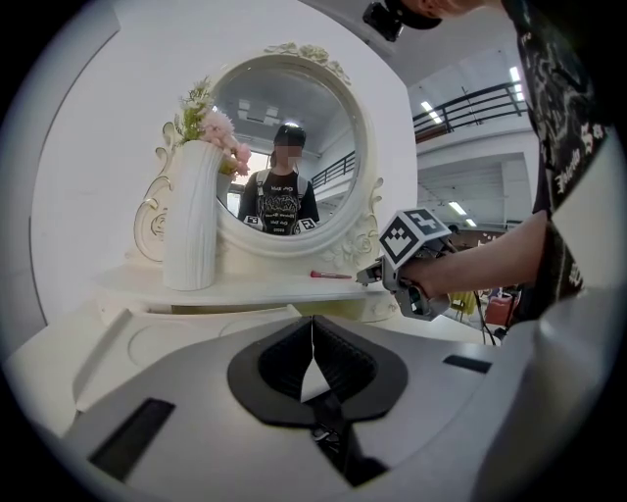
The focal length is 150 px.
The camera is separated from pixel column 200, row 155 by 177 mm.
Between pixel column 419, row 187 and pixel column 228, row 138, the one lying at greater depth is pixel column 419, row 187.
Of pixel column 234, row 223 and pixel column 336, row 131, the one with the larger depth is pixel column 336, row 131.
From where the picture was taken, pixel column 198, row 142 is about 168 mm away.
Pixel column 399, row 142 lies at a distance from pixel column 200, row 155 of about 728 mm.
